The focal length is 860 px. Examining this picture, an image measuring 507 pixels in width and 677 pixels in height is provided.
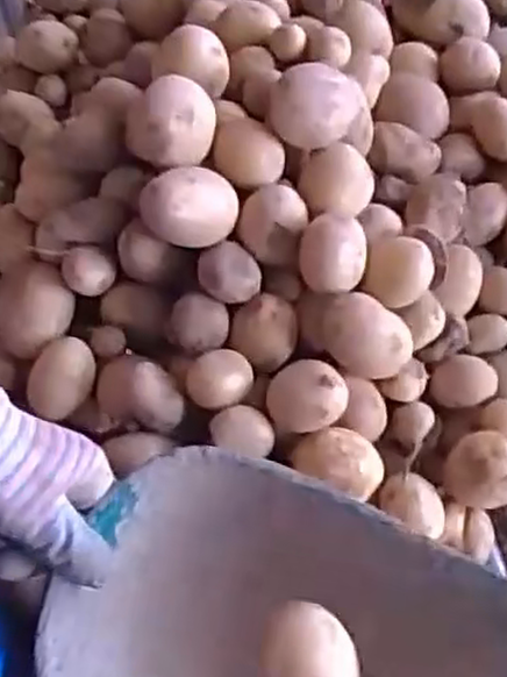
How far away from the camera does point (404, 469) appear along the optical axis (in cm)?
56.3

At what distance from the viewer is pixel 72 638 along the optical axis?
1.492 ft

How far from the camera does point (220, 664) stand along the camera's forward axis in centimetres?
48.0

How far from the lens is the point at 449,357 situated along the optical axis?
0.58 metres

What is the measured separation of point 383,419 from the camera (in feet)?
1.84

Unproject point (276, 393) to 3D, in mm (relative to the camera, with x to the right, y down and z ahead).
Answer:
(14, 35, 533)

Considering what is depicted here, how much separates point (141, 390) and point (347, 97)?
22.5cm

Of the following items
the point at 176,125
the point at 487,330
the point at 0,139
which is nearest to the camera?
the point at 176,125

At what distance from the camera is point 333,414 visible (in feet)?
1.69

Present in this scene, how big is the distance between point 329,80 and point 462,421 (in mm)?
240

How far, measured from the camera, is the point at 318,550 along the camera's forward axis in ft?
1.55

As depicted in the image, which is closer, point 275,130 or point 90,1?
point 275,130

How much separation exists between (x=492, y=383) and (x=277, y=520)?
200 mm

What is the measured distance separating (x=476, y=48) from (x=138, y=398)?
1.276 feet

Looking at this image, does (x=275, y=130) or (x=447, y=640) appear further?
(x=275, y=130)

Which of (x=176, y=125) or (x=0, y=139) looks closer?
(x=176, y=125)

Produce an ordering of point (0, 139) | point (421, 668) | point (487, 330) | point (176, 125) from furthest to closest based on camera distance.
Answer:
point (0, 139) > point (487, 330) > point (176, 125) > point (421, 668)

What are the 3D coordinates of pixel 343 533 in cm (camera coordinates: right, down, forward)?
(5.0, 10.7, 46.5)

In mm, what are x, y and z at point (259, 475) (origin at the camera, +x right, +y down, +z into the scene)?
(4, 75, 467)

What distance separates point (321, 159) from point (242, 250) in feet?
0.28

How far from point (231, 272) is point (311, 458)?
0.410 feet

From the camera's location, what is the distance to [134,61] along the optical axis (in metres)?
0.67

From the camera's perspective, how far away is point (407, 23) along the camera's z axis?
73.8 centimetres
